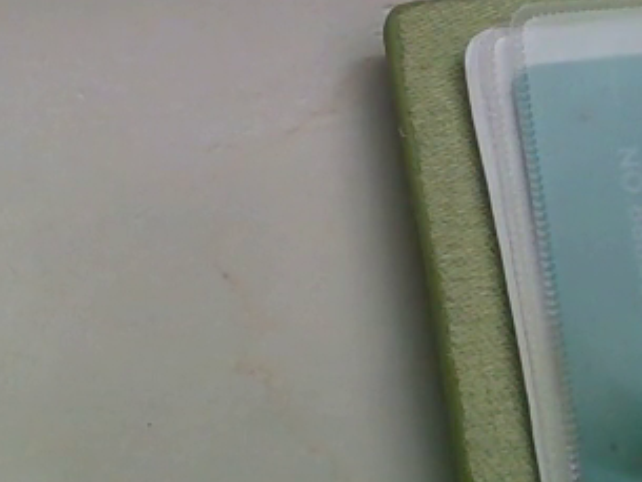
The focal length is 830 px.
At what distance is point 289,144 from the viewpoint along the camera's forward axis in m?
0.106

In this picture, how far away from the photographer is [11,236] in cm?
9.9

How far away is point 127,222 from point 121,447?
0.088 ft

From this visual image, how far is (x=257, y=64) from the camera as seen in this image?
4.16 inches

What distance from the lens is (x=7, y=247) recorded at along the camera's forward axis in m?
0.099

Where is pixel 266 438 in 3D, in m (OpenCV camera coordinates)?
(-0.007, 0.024, 0.104)

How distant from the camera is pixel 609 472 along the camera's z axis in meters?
0.105

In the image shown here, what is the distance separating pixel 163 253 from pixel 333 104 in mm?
29

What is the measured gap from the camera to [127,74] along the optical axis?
10.2 cm

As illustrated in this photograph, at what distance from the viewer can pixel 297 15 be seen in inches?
4.21

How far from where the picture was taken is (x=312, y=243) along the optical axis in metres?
0.106

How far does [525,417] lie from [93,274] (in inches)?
2.16

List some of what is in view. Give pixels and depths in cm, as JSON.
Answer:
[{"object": "unfolded olive-green card holder", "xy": [443, 327], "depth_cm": 10.4}]

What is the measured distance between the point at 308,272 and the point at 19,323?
36mm

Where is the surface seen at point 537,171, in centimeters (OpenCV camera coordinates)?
(2.7, -0.9, 10.4)
